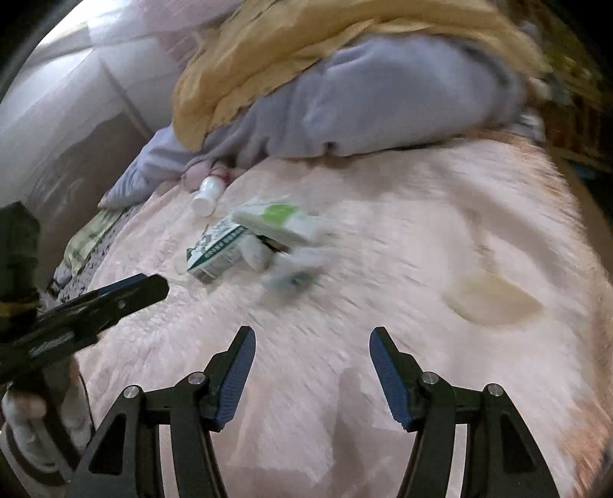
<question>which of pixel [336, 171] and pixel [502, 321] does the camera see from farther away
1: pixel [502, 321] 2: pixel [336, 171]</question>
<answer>2</answer>
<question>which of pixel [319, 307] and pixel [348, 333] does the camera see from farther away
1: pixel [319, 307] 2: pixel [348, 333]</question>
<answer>1</answer>
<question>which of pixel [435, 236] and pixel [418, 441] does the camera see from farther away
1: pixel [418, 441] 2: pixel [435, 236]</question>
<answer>2</answer>
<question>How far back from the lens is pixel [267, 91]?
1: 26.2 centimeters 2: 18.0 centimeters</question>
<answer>1</answer>
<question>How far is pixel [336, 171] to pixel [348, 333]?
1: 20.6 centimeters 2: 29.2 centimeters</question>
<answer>1</answer>
